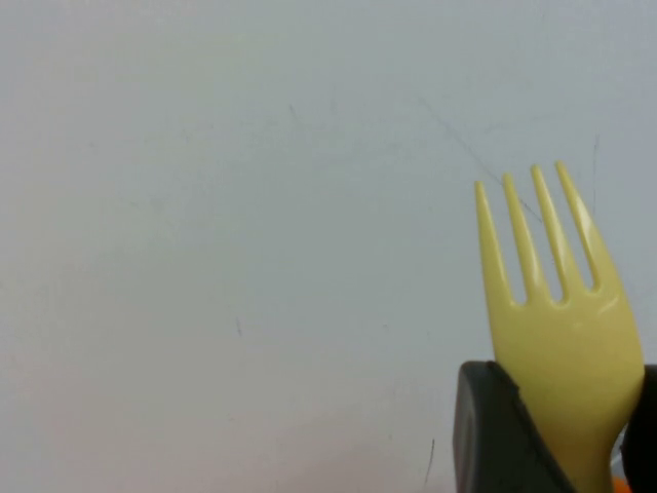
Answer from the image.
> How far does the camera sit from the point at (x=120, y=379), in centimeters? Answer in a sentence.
The point at (x=120, y=379) lies at roughly 25.3 cm from the camera.
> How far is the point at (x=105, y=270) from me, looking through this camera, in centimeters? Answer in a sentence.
The distance from the camera to the point at (x=105, y=270) comes out to 24.3 cm.
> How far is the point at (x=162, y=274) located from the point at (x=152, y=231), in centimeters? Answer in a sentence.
The point at (x=162, y=274) and the point at (x=152, y=231) are 1.8 cm apart.
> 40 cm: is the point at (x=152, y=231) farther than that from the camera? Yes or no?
No.
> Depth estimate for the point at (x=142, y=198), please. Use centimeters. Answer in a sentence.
Measured from the camera, the point at (x=142, y=198) is 24.4 cm away.
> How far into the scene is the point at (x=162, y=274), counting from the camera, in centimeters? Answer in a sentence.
Measured from the camera, the point at (x=162, y=274) is 25.3 cm away.
